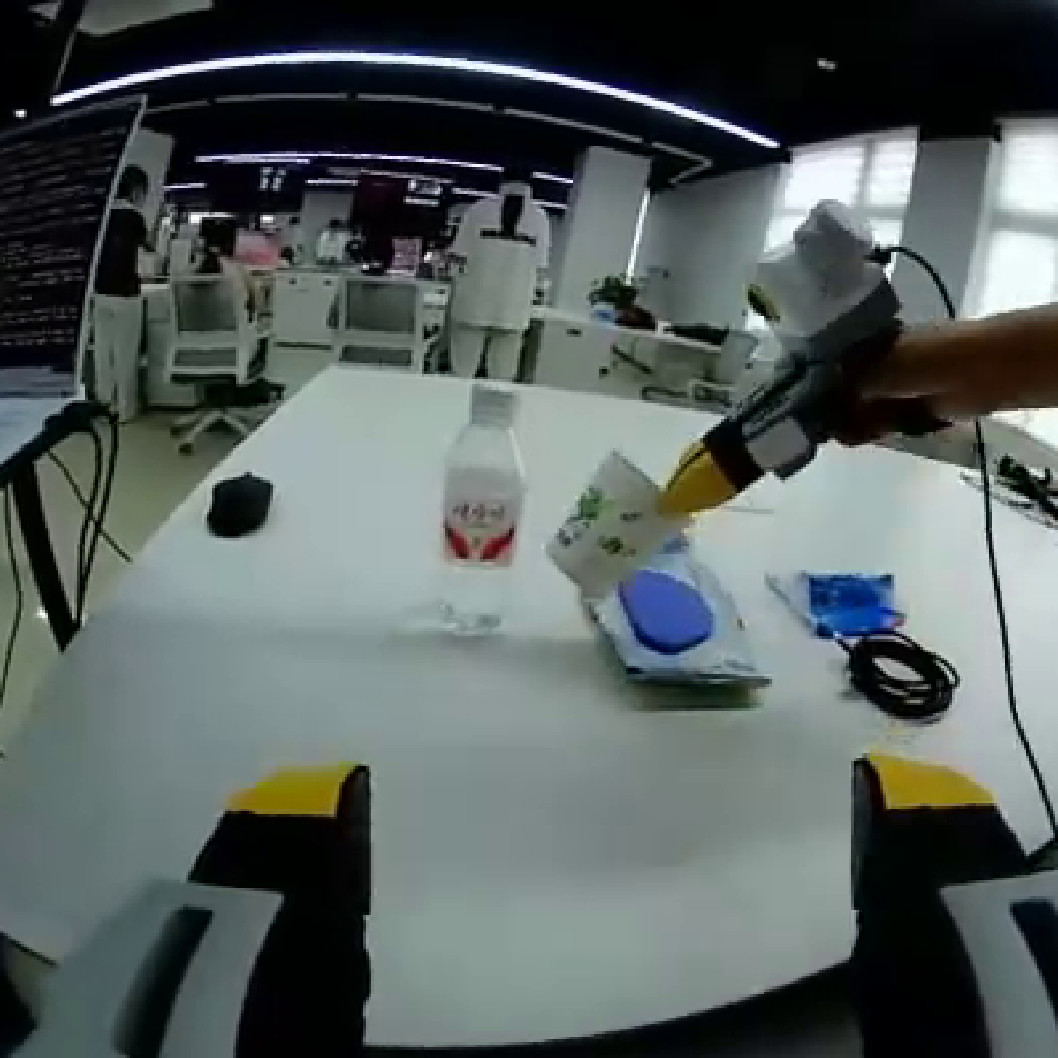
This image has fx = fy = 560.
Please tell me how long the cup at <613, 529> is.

8.3 centimeters

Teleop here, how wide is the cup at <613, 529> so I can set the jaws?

5.6 centimeters

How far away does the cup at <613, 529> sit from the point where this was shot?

34.4 centimeters

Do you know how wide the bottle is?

5.0 centimeters

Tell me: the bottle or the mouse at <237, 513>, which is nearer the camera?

the bottle

